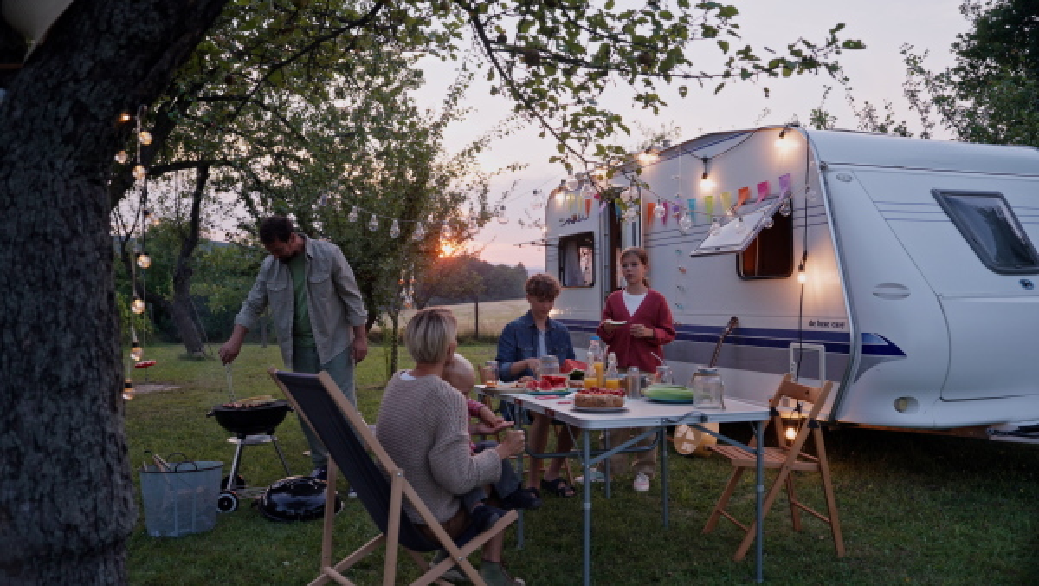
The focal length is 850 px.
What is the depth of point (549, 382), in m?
4.689
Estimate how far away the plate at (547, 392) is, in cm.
449.2
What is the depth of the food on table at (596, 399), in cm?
381.2
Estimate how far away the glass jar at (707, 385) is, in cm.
392.2
